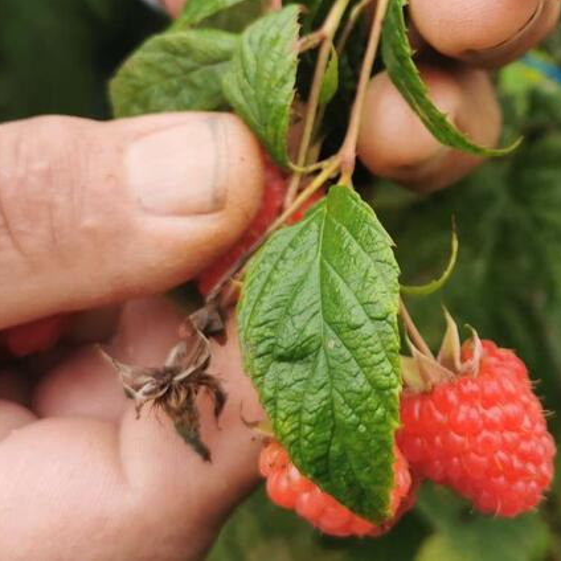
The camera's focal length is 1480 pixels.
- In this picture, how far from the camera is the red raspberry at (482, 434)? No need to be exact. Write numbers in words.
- One hundred ninety-eight millimetres.
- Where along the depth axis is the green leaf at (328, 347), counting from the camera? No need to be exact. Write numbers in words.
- One hundred eighty-two millimetres.
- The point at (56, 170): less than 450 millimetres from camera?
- Yes.
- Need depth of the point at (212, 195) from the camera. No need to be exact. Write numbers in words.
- Two hundred five millimetres.
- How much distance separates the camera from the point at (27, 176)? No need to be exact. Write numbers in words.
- Two hundred four millimetres.
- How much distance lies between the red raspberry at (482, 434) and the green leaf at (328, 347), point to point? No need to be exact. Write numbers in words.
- Twenty-nine millimetres.
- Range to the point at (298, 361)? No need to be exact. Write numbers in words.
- One hundred eighty-three millimetres.
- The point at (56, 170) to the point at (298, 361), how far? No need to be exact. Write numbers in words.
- Forty-eight millimetres.
